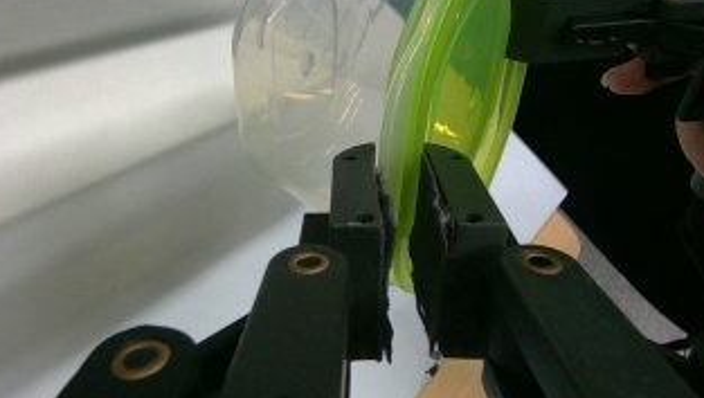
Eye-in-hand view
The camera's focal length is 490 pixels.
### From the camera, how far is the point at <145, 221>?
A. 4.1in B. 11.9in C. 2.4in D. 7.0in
B

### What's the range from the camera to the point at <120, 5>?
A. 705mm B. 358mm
B

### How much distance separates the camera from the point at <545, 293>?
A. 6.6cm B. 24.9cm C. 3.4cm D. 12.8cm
A

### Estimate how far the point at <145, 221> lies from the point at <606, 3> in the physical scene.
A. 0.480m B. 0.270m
B

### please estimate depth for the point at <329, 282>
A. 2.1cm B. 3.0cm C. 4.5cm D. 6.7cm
D

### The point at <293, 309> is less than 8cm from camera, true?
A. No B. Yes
B

